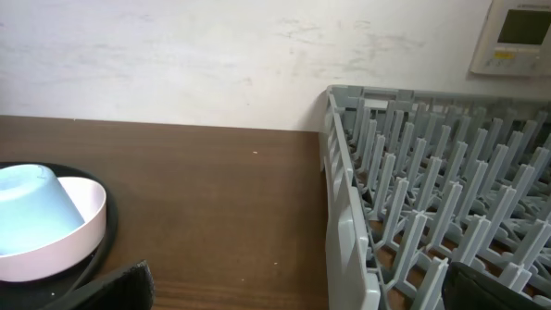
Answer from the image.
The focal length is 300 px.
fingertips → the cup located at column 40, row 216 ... 282 mm.
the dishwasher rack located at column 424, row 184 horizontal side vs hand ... Right.
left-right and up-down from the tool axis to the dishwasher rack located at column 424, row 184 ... Right 160 mm and down 105 mm.
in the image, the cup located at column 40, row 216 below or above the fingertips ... Above.
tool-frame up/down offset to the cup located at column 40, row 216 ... Down 80 mm.
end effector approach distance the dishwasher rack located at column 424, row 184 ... 257 mm.
